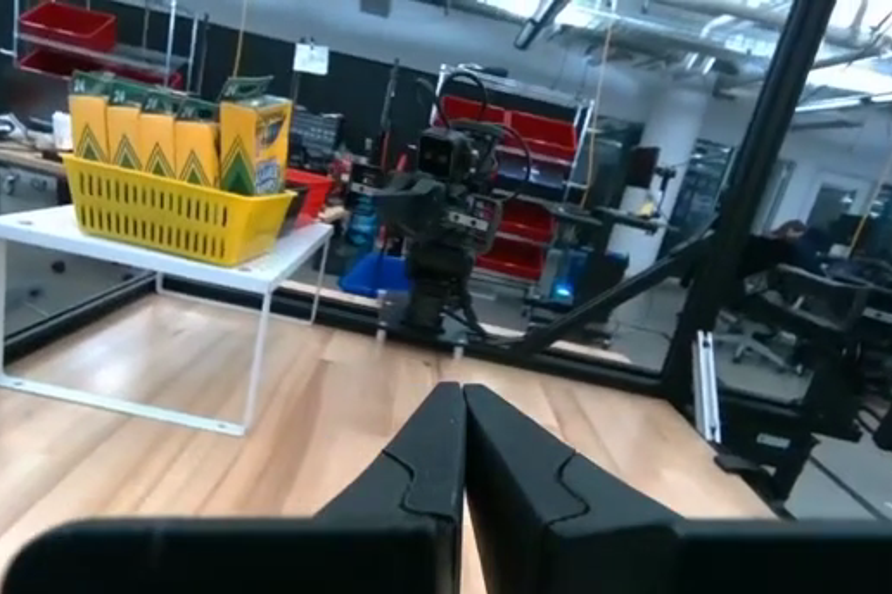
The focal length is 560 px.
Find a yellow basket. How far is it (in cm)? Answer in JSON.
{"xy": [203, 223], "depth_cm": 41.6}
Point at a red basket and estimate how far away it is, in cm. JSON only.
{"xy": [83, 31], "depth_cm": 376.9}
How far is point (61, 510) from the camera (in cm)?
34.0
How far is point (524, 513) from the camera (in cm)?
6.5
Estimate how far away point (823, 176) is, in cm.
401.1
